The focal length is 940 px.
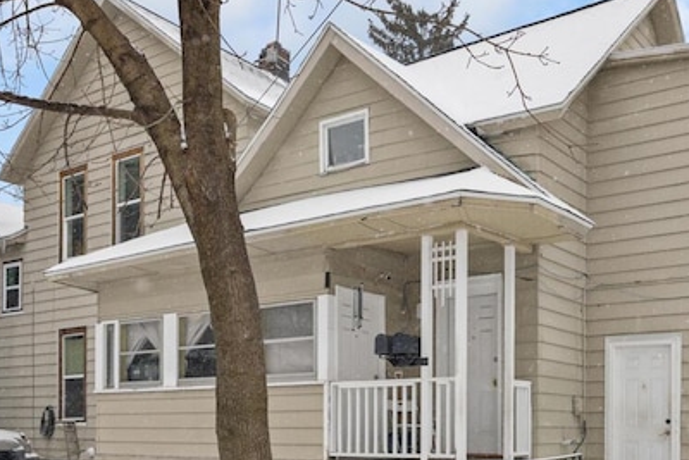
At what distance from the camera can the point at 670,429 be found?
1110 centimetres

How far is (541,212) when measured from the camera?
9.51 meters

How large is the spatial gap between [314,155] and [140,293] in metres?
3.30

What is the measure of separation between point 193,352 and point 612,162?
20.2ft

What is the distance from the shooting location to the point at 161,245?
12543 millimetres

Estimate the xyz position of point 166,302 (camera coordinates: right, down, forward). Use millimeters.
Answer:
(-2500, 1020, 13284)

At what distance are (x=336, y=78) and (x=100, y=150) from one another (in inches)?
237

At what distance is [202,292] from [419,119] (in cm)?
376

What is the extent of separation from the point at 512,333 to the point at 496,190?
179 centimetres

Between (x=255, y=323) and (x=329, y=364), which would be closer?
(x=255, y=323)

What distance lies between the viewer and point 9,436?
45.1 ft

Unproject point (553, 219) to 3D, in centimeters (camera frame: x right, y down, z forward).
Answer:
(221, -11, 980)

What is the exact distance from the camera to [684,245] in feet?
36.9

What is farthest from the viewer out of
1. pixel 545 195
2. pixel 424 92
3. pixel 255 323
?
pixel 424 92

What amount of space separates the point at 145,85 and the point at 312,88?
25.2ft

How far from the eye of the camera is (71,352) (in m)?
17.1

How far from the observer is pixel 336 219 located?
1022cm

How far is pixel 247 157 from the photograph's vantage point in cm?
1312

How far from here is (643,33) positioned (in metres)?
13.9

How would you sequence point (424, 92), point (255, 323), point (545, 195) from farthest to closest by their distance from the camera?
point (424, 92)
point (545, 195)
point (255, 323)

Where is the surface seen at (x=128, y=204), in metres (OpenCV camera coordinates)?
(-3.72, -0.44, 16.40)

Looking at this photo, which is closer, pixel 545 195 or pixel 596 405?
pixel 545 195

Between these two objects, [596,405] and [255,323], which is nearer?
[255,323]
